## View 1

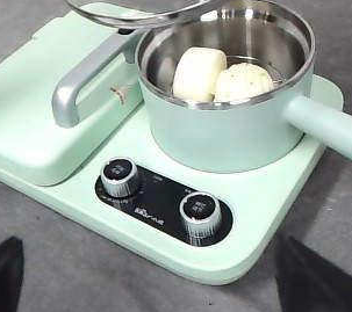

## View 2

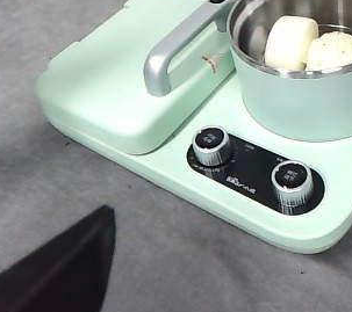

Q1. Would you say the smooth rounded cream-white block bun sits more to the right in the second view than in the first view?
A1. yes

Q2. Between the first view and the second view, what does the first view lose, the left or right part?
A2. left

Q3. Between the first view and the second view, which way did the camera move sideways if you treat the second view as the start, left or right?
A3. right

